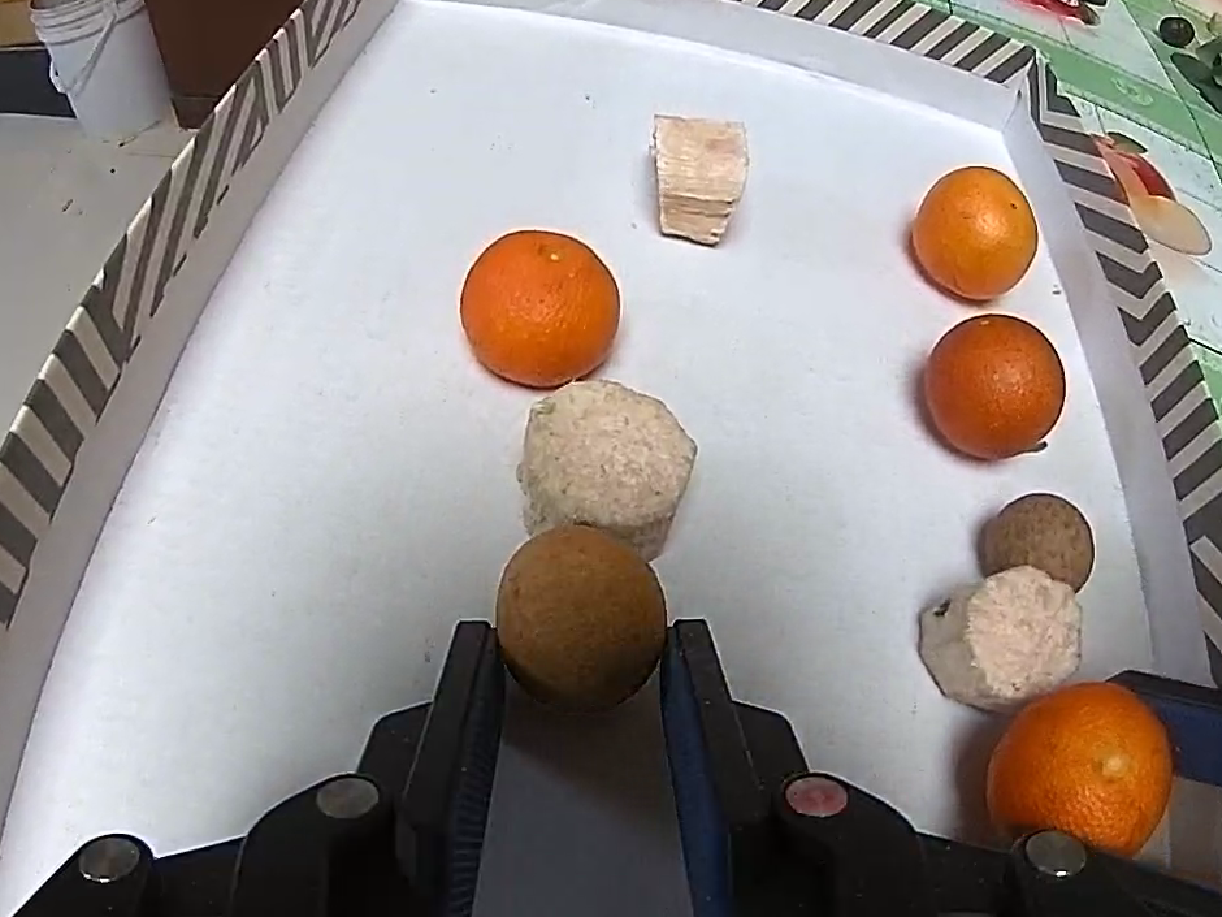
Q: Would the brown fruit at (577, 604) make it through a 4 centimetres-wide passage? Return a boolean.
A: true
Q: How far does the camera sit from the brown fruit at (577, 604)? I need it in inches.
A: 4.3 inches or so.
